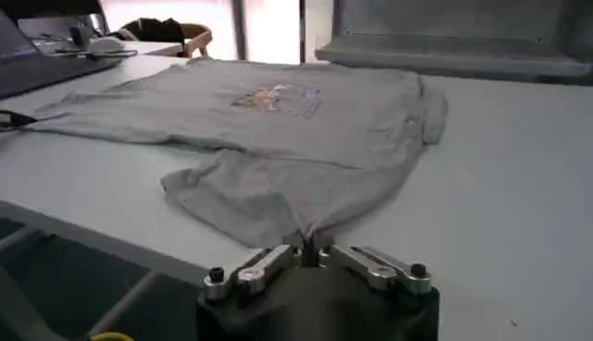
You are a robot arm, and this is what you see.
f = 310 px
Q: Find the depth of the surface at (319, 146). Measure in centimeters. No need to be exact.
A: 36 centimeters.
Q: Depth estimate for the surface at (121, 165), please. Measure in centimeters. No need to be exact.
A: 34 centimeters.
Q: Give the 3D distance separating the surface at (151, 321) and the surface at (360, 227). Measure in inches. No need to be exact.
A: 43 inches.
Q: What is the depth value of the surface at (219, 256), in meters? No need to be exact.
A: 0.22 meters.
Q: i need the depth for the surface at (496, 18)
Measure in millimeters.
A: 1263 millimeters.
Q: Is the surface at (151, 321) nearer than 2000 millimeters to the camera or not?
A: Yes.
